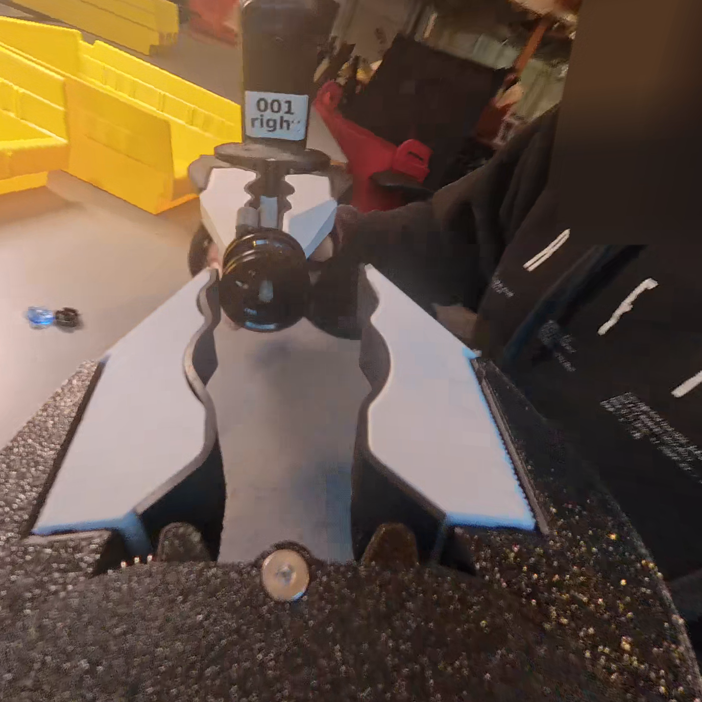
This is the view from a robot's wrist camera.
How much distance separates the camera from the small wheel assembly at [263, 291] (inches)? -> 5.0 in
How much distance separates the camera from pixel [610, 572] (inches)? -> 2.6 in
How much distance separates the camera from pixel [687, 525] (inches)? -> 7.8 in
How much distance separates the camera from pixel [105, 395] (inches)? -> 3.1 in
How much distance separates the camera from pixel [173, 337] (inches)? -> 3.8 in
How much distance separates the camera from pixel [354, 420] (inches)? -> 12.2 in
